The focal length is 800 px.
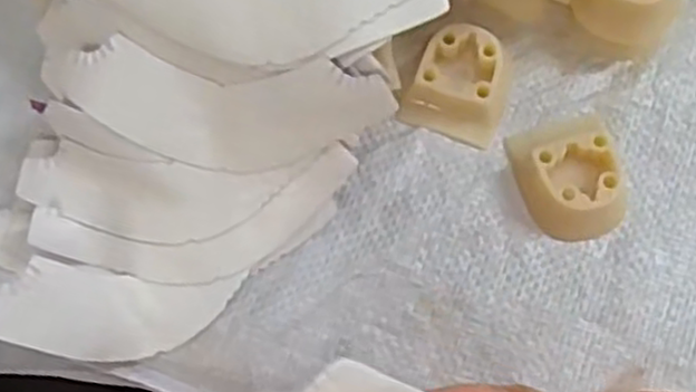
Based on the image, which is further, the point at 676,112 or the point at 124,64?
the point at 676,112

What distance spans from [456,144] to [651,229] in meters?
0.080

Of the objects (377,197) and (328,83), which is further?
(377,197)

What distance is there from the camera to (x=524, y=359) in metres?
0.279

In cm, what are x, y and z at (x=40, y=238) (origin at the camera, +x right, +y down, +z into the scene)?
(-10.8, 1.5, 29.0)

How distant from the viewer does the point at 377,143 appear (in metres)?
0.310

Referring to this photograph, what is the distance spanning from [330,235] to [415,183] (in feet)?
0.123

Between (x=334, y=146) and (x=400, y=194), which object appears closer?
(x=334, y=146)

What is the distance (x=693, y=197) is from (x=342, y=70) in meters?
0.145

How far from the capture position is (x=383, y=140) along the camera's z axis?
0.310 m

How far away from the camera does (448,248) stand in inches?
11.58

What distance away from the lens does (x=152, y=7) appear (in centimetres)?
26.8

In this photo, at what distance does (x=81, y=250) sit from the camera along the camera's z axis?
0.294 m

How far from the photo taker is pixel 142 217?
0.962 feet

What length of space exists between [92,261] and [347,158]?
4.00 inches

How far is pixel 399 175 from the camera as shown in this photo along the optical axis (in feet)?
0.996

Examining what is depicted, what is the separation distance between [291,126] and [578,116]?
0.116m

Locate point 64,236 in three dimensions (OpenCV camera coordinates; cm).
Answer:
(-10.1, 1.4, 29.2)

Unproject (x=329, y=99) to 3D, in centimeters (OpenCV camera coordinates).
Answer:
(-0.6, -3.1, 25.8)

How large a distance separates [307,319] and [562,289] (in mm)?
94

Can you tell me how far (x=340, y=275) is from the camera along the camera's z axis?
11.51 inches
